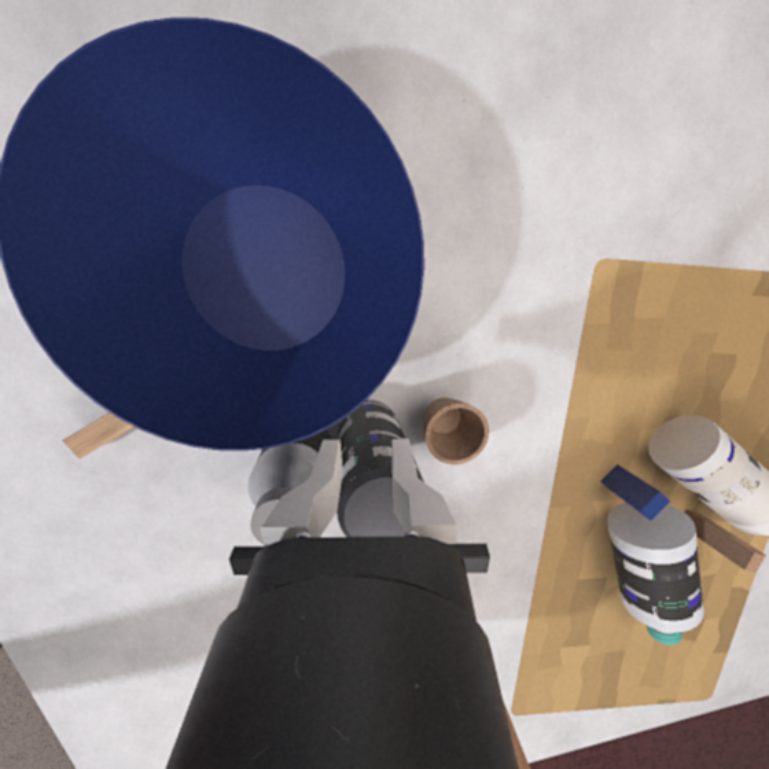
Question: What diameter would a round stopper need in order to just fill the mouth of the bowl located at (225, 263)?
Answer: 20 cm.

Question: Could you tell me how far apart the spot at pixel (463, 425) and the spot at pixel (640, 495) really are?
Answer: 17 cm.

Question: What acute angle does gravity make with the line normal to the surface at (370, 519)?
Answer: 0 degrees.

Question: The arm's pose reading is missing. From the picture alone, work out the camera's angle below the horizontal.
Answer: 74 degrees.

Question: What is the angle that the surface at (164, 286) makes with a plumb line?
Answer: 24 degrees.

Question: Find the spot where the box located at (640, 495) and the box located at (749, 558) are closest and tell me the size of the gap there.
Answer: 9 cm.

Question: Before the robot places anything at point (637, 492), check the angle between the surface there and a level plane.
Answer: 90 degrees.

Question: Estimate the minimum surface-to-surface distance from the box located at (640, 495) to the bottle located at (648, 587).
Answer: 2 cm.

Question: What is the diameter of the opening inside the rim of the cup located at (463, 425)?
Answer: 4 cm.

